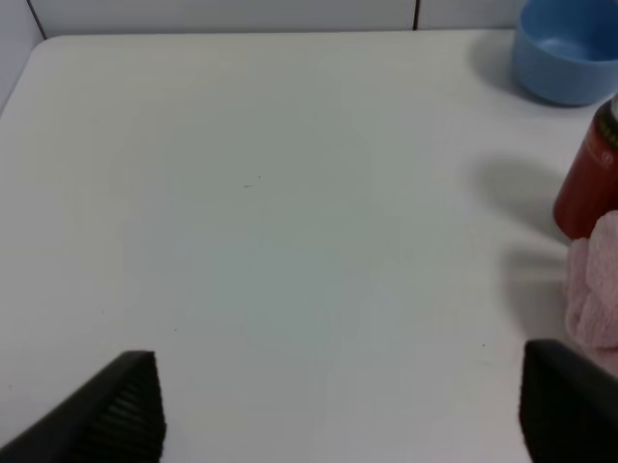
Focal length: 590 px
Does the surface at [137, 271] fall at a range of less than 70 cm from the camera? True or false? true
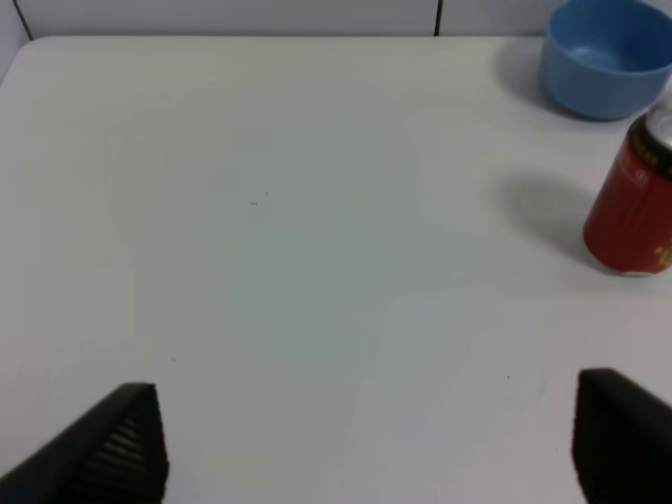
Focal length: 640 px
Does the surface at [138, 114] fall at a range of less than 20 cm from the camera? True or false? false
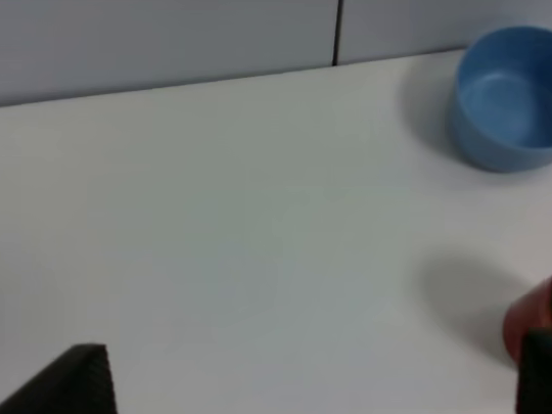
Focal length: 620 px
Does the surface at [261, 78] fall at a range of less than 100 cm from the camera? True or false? true
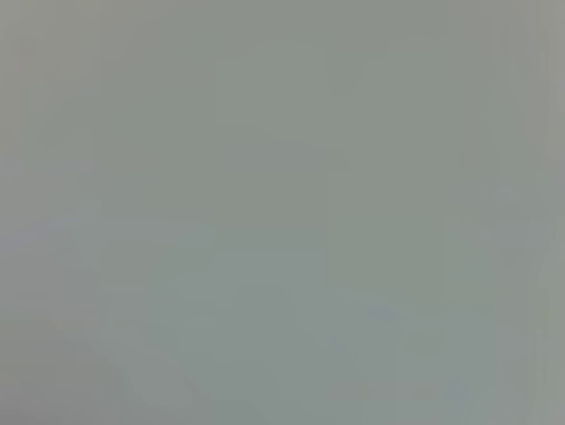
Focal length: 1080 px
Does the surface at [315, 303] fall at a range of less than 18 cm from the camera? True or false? false
